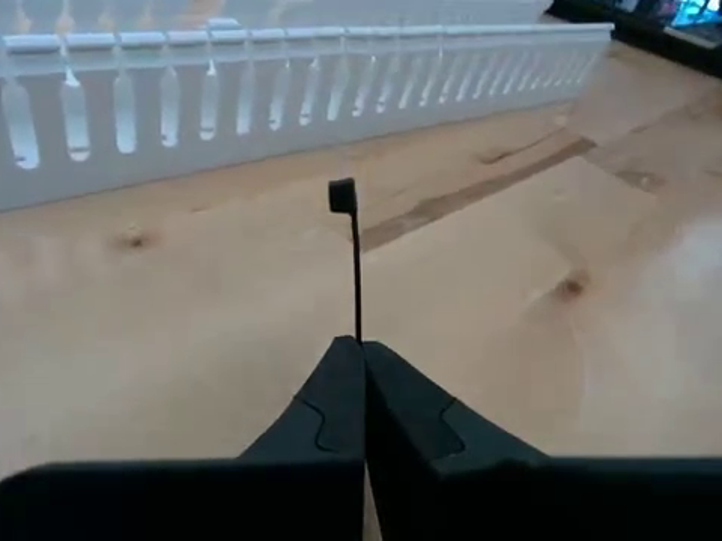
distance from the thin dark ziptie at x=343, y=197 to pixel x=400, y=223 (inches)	2.9
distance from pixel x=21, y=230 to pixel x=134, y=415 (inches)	2.7
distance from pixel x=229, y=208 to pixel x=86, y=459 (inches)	3.5
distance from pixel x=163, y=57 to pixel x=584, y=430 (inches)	5.9
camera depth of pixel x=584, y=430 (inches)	4.5
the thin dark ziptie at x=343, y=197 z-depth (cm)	9.9
